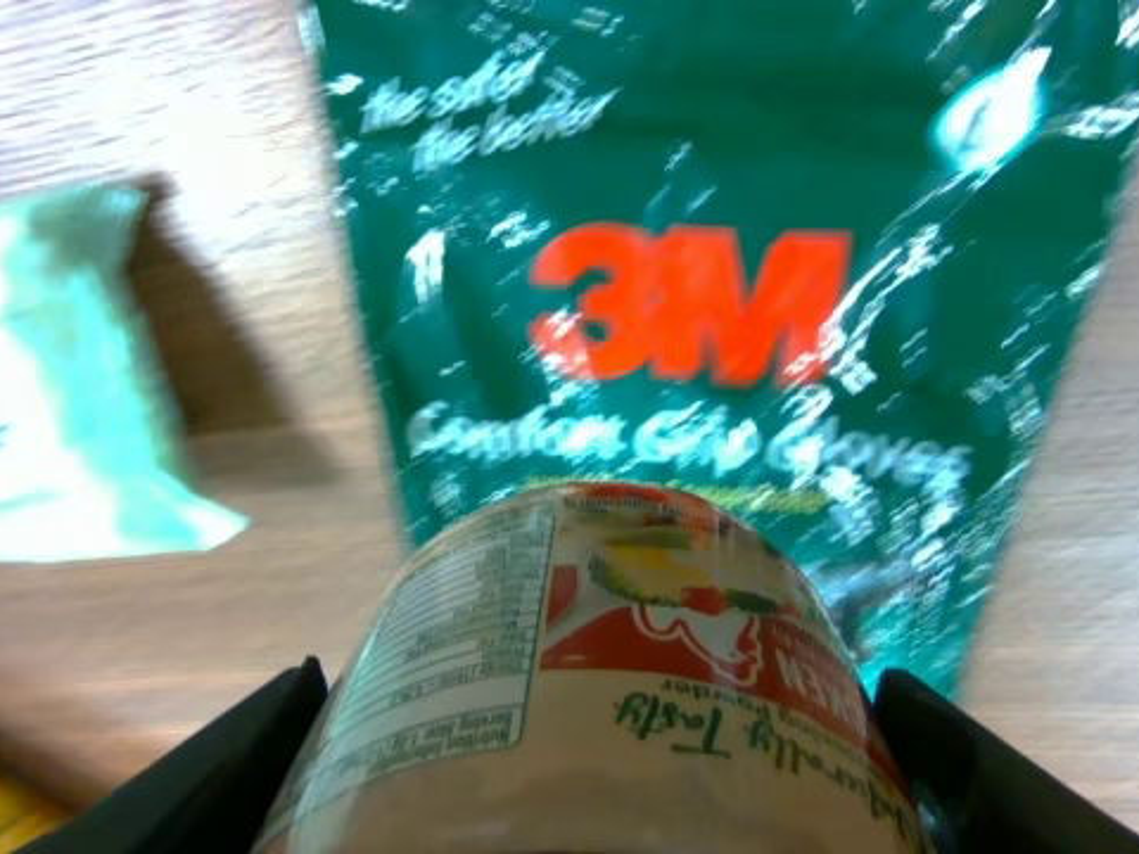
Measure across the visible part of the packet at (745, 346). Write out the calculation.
True span ≈ 14.0 cm
Edge pixels: (368, 346), (1068, 346)
Apparent span = 1068 - 368 = 700 px
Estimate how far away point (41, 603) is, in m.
0.215
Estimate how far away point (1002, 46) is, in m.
0.127
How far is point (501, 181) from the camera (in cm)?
14.1
